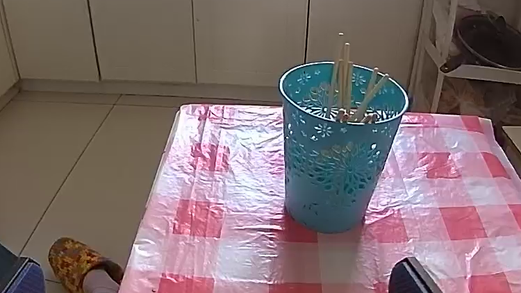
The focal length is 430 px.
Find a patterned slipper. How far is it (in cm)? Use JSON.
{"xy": [72, 259], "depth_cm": 87.5}
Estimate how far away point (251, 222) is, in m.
0.489
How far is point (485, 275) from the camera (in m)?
0.392
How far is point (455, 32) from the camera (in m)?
1.106
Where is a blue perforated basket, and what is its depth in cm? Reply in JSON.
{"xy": [335, 162], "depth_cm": 40.4}
